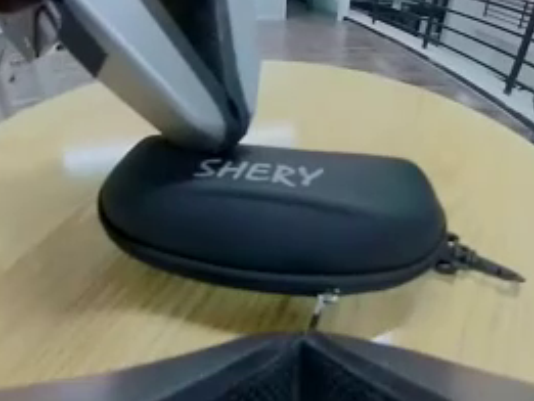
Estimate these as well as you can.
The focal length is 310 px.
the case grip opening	6 cm
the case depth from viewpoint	11 cm
